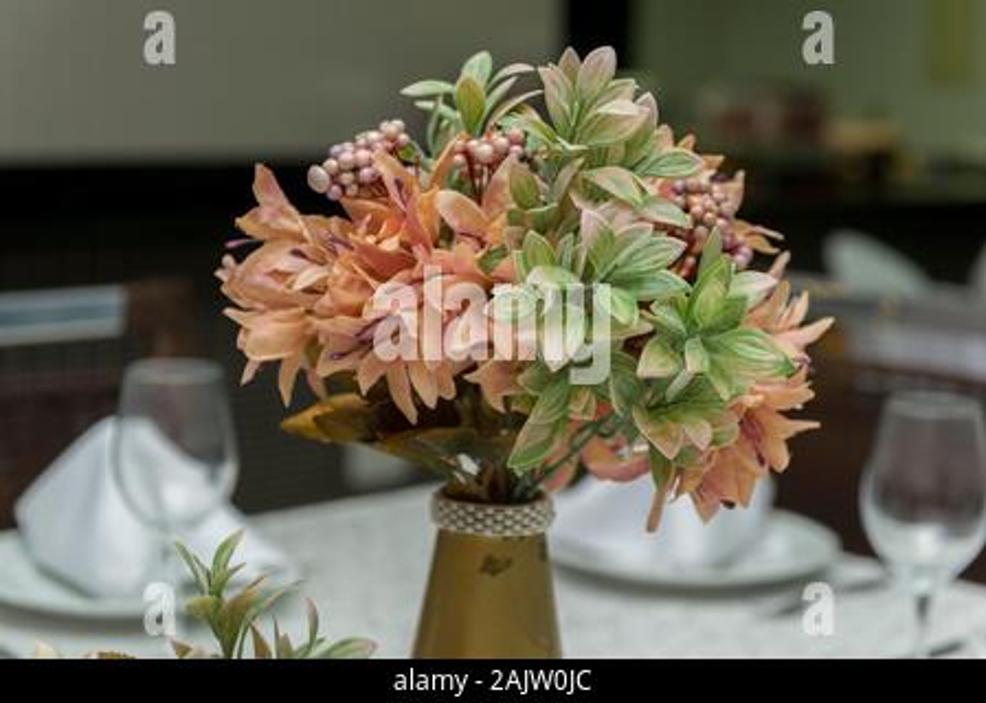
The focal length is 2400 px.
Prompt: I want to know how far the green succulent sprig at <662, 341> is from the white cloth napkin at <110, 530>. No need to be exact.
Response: 0.7 m

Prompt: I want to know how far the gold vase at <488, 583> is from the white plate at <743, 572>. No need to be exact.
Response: 0.5 m

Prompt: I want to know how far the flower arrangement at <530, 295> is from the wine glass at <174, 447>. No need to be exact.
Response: 0.6 m

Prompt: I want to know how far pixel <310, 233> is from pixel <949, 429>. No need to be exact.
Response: 0.5 m

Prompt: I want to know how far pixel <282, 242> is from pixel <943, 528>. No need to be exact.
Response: 0.6 m

